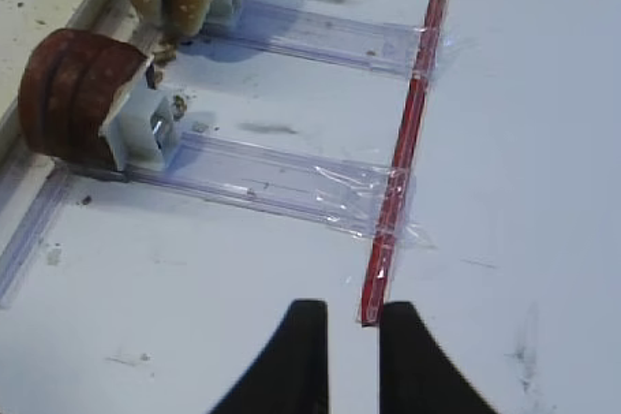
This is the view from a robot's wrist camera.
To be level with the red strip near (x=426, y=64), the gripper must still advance 0.289 m.
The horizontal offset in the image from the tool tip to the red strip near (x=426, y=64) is 0.045 m right.
